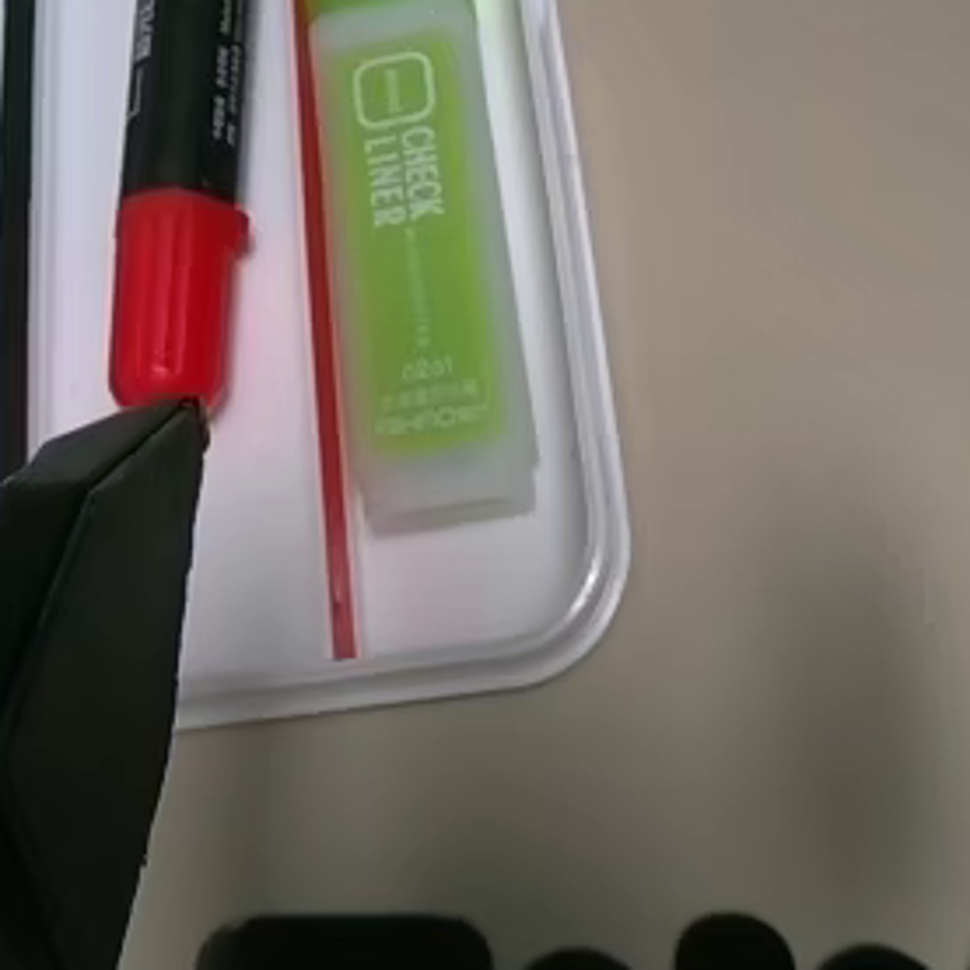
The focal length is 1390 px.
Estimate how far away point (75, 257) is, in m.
0.214
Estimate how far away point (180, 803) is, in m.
0.184
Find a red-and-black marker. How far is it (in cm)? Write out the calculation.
Pixel: (180, 229)
Endpoints: (136, 55), (244, 61)
Apparent size = sqrt((244 - 136)^2 + (61 - 55)^2) = 108 px
Real size: about 1.6 cm
Distance = focal length * real size / apparent size = 1390 * 1.6 / 108 = 20.6 cm
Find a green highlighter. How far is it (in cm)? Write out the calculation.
Pixel: (435, 404)
Endpoints: (325, 184), (492, 161)
Apparent size = sqrt((492 - 325)^2 + (184 - 161)^2) = 169 px
Real size: about 2.4 cm
Distance = focal length * real size / apparent size = 1390 * 2.4 / 169 = 19.7 cm
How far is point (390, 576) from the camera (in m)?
0.187
